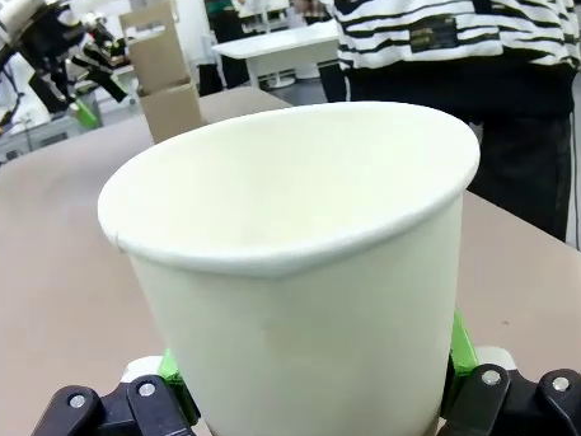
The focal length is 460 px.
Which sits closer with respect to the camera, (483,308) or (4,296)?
(483,308)

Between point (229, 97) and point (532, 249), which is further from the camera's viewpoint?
point (229, 97)

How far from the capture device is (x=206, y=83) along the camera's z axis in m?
5.399

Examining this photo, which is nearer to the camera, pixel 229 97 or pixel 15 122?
pixel 229 97

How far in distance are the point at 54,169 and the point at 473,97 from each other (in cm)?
68.7

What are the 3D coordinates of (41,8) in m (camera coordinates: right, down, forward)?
(-0.329, -0.272, 0.503)

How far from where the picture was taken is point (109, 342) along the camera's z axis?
309 mm

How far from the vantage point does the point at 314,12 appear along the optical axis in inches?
128.13

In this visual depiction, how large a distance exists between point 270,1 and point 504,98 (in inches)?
199.51

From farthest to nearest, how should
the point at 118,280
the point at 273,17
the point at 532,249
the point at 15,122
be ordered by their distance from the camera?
the point at 273,17, the point at 15,122, the point at 118,280, the point at 532,249

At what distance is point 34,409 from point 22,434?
0.021 m

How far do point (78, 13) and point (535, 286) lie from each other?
590mm

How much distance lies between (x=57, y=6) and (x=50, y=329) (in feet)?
1.353

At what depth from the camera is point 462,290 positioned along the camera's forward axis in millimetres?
290

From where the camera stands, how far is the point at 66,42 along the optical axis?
533mm

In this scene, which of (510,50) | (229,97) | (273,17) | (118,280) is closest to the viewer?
(118,280)

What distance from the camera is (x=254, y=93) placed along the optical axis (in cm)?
93.5

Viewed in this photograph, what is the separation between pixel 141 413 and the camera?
95 millimetres

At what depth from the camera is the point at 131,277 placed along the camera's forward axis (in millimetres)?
385

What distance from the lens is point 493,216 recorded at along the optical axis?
1.177 ft

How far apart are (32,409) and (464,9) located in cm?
53.5

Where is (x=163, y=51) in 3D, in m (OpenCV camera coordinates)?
(-0.208, -0.270, 0.704)

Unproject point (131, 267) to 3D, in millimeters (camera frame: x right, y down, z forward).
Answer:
(-142, 45, 399)
